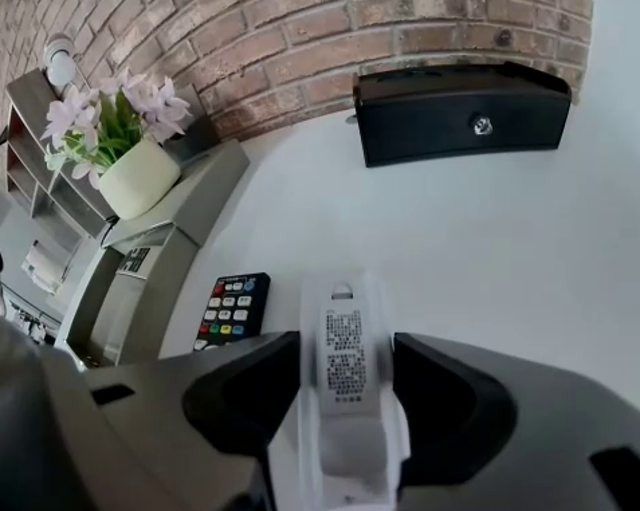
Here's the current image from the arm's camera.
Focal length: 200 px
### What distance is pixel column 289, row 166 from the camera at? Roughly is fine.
Around 11 in.

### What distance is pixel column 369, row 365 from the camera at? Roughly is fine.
Around 4 in.

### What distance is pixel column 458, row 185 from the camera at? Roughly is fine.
Around 6 in.

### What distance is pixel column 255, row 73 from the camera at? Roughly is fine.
Around 12 in.

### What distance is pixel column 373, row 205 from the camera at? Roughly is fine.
Around 7 in.

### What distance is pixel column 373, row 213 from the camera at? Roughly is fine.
Around 7 in.

